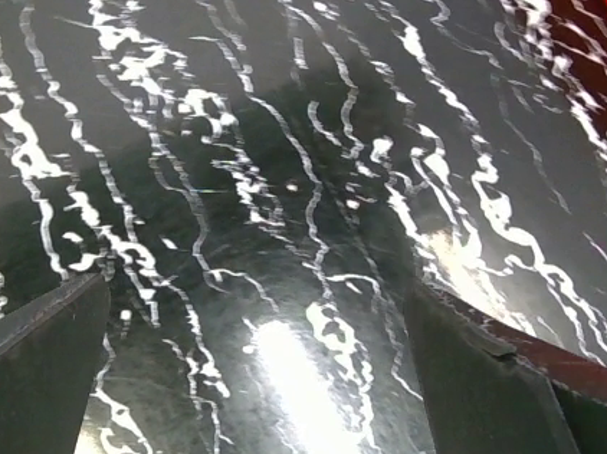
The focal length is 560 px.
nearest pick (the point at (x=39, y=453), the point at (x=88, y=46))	The point at (x=39, y=453).
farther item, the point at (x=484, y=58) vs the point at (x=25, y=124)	The point at (x=484, y=58).
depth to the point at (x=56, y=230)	0.391 m.
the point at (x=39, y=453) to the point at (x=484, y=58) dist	0.480 m.
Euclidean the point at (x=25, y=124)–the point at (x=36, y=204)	0.063 m.
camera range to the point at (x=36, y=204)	0.392 m.
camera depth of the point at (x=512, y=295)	0.450 m.
